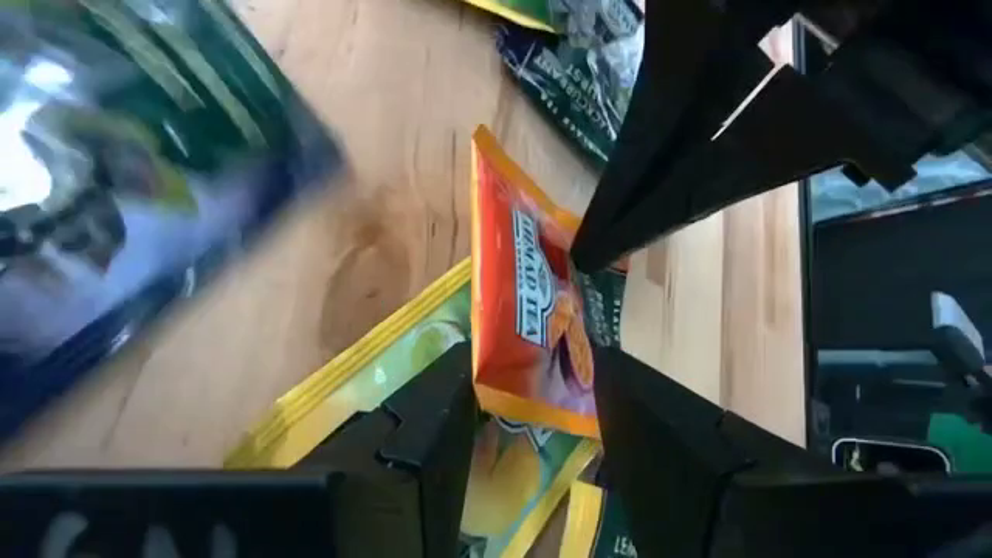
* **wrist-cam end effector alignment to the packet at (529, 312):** Left 0.4 cm, up 1.1 cm
